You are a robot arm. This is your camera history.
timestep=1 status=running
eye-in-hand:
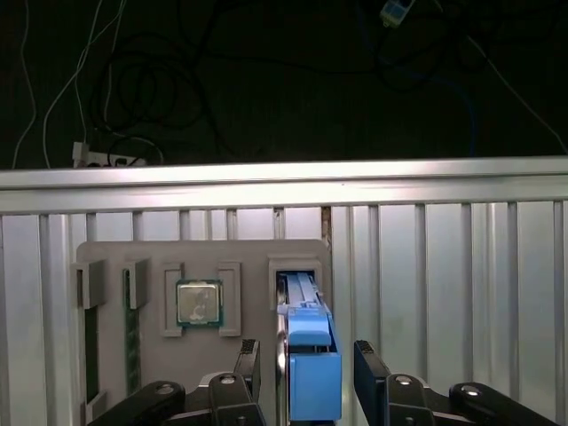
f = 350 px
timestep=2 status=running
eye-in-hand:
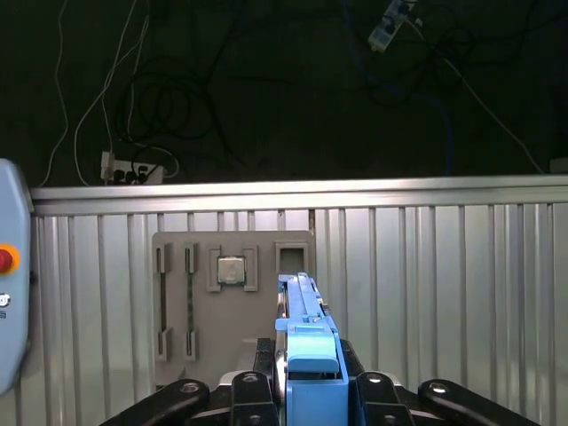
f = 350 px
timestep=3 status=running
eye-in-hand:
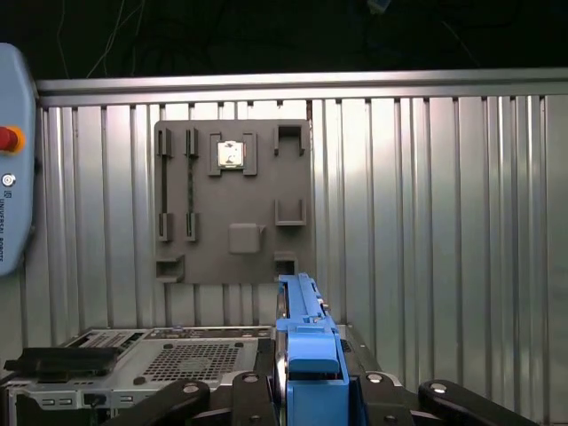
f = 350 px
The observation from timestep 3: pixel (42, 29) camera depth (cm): 131.7
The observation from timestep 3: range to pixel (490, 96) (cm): 47.6
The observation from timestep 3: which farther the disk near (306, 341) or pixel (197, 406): disk near (306, 341)
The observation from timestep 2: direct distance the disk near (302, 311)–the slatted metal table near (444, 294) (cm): 36.8
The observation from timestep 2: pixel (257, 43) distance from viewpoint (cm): 128.2
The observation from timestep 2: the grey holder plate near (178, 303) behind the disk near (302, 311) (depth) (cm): 28.8
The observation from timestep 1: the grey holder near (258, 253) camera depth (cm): 29.0
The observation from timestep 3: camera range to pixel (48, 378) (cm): 31.7
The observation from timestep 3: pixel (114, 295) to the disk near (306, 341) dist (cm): 43.5
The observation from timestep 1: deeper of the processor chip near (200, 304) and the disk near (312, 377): processor chip
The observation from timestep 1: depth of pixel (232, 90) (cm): 112.5
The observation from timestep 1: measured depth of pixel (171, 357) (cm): 29.0
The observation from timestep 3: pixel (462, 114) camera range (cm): 47.7
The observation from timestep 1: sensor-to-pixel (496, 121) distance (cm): 113.1
